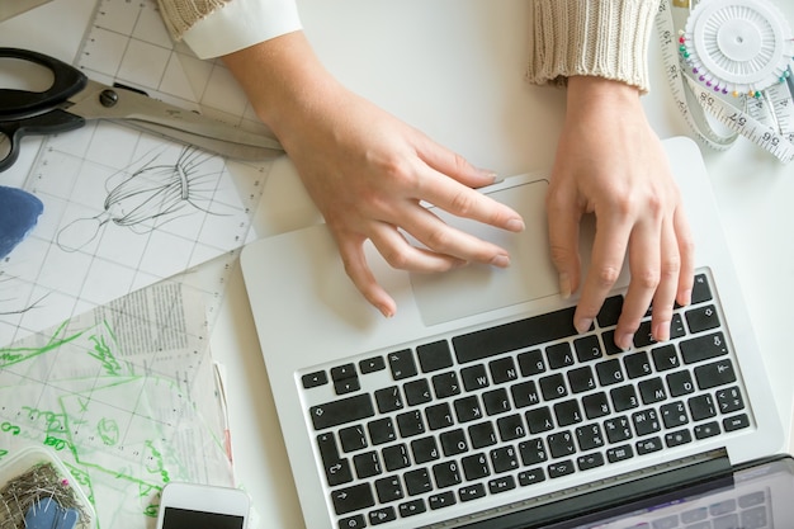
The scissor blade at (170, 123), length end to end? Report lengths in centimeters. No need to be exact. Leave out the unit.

14

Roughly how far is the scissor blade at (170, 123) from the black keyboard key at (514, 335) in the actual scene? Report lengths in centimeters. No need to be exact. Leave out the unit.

27

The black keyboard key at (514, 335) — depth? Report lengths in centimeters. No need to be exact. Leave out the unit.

84

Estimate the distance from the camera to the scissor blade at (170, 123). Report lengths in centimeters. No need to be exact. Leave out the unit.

86

